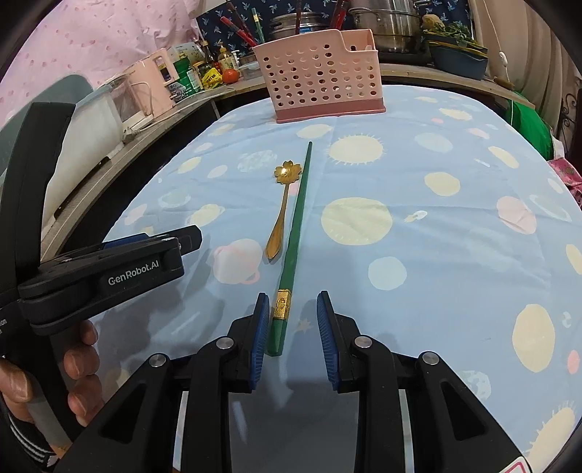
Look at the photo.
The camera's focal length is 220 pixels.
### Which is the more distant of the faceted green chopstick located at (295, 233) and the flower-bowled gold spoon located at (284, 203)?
flower-bowled gold spoon

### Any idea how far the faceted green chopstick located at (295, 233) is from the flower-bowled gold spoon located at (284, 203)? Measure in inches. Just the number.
1.6

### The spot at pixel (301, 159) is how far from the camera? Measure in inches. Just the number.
9.4

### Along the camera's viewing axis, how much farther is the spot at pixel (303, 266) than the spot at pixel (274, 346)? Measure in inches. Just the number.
1.3

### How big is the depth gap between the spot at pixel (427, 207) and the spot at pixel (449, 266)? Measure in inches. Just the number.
1.3

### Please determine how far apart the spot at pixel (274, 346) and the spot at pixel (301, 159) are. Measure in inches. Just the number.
7.7

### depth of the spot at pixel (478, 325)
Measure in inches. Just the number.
3.5

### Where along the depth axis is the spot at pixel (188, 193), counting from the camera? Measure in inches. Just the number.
10.2

